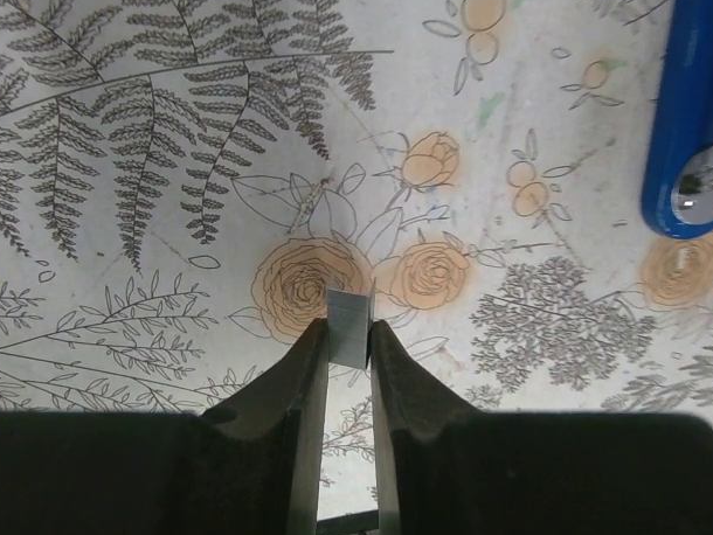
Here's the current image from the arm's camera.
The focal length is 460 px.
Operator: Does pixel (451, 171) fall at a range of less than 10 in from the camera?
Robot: yep
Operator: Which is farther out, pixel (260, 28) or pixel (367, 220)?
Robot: Seen from the camera, of pixel (260, 28) and pixel (367, 220) the further one is pixel (367, 220).
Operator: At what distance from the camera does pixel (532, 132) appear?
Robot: From where the picture was taken, pixel (532, 132) is about 5.7 in away.
